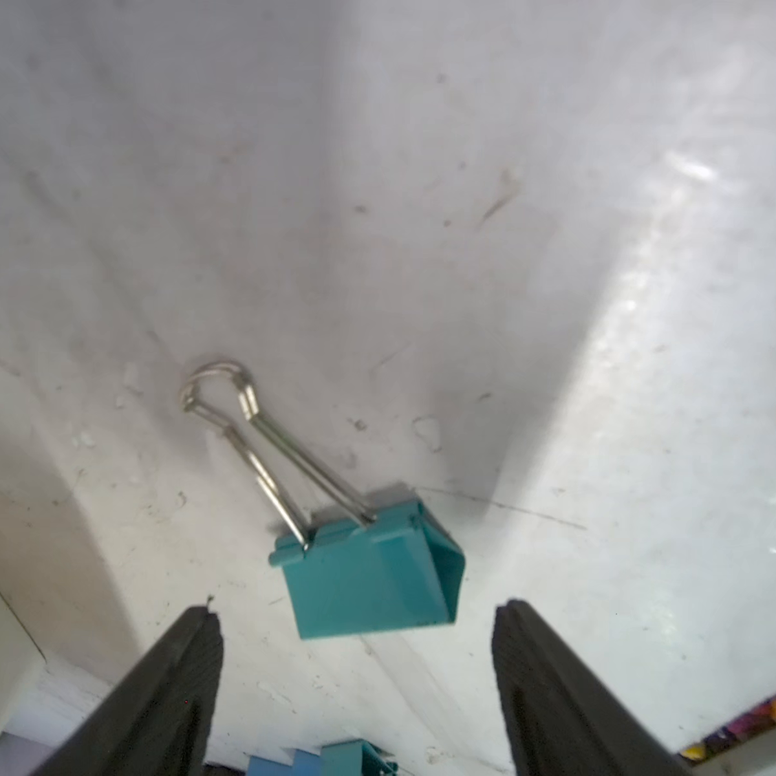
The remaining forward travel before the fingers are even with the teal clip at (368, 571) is 0.7in.
